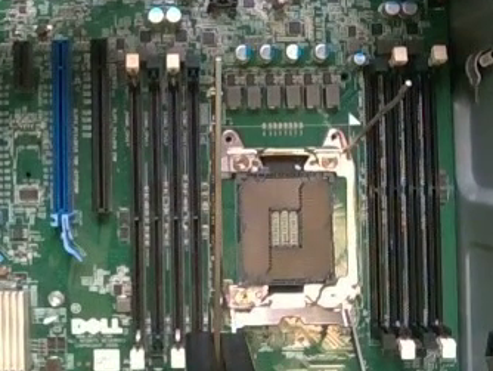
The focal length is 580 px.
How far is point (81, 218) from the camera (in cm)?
31.0
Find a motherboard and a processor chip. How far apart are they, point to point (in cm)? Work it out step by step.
Motherboard: pixel (77, 215), depth ~ 31.0 cm
Processor chip: pixel (287, 240), depth ~ 30.8 cm
Offset in the image plane ~ 11.2 cm
Depth offset = 31.0 - 30.8 = 0.2 cm
Total distance = sqrt(offset in the image plane**2 + depth offset**2) = sqrt(11.2**2 + 0.2**2) = 11.2 cm
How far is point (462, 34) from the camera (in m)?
0.301
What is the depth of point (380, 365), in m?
0.306
